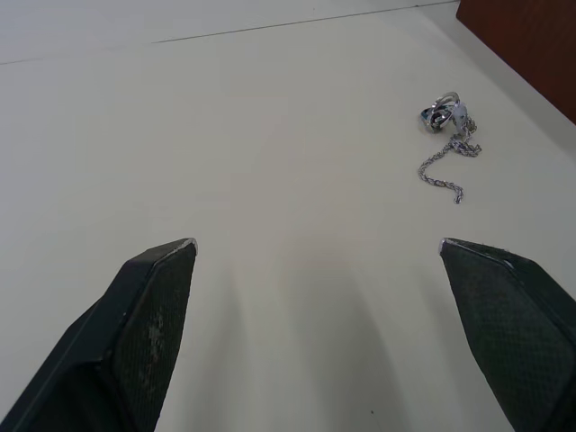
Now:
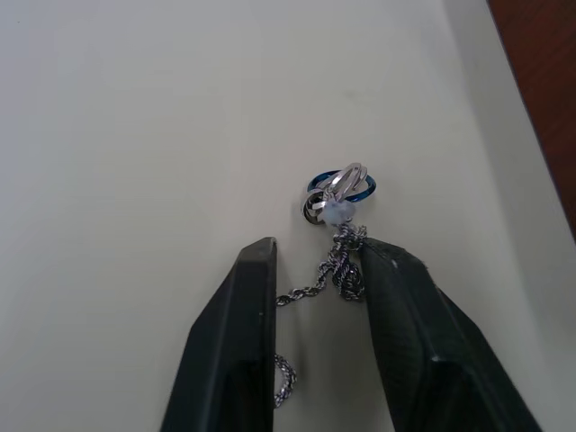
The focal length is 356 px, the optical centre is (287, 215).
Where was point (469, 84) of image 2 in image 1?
[477, 61]
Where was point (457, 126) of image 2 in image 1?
[481, 80]
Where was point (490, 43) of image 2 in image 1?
[478, 41]
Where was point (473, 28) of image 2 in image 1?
[465, 35]
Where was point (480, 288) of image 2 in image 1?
[532, 143]
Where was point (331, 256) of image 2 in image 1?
[452, 140]
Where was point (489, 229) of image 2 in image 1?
[523, 120]
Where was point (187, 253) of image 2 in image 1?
[372, 156]
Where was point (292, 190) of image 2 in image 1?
[411, 120]
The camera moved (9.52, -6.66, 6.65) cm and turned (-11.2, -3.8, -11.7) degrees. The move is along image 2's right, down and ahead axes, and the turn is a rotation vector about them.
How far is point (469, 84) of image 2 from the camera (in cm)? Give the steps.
Match in image 1: (477, 61)
Lens distortion: small
Corrected for the turn = (477, 61) rotated by (11.2, 3.8, 11.7) degrees = (570, 14)
Disparity in x = 570 - 469 = 101 px
Pixels from centre = 570 - 287 = 283 px
Depth = (focal length * move right - pixels from centre * move ahead) / disparity = (356 * 9.52 - 283 * 6.65) / 101 = (3389.12 - 1881.95) / 101 = 1507.17 / 101 = 14.9 cm
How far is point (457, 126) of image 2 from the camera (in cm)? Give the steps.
Match in image 1: (481, 80)
Lens distortion: small
Corrected for the turn = (481, 80) rotated by (11.2, 3.8, 11.7) degrees = (567, 38)
Disparity in x = 567 - 457 = 110 px
Pixels from centre = 567 - 287 = 280 px
Depth = (focal length * move right - pixels from centre * move ahead) / disparity = (356 * 9.52 - 280 * 6.65) / 110 = (3389.12 - 1862) / 110 = 1527.12 / 110 = 13.9 cm
